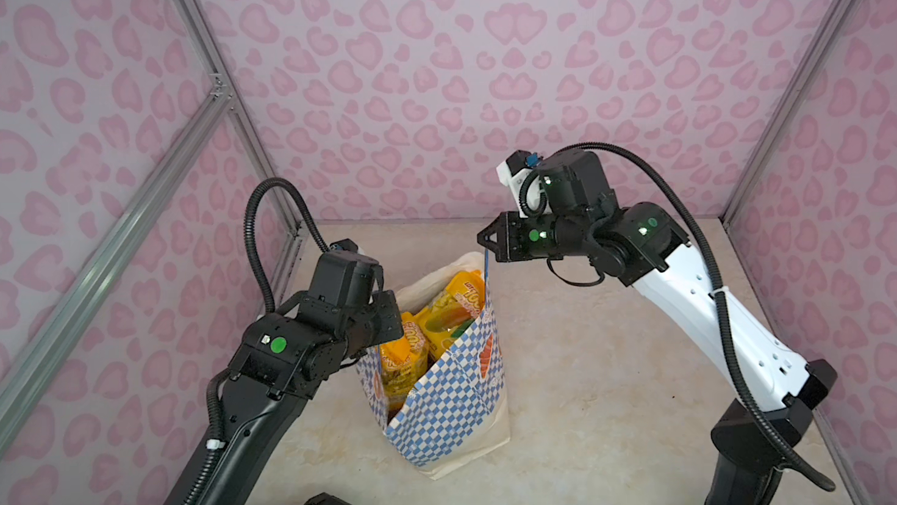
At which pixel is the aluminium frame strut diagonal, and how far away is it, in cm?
(157, 175), 75.0 cm
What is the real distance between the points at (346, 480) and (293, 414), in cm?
46.1
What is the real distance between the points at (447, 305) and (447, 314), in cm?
1.6
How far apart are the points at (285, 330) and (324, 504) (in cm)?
36.3
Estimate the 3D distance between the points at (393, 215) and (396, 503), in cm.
71.3
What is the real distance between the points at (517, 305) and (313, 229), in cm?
58.4
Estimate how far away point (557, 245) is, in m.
0.557
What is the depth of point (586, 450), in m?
0.857
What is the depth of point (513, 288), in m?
1.102
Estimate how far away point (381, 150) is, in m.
1.096
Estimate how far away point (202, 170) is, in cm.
89.9
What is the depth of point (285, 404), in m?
0.419
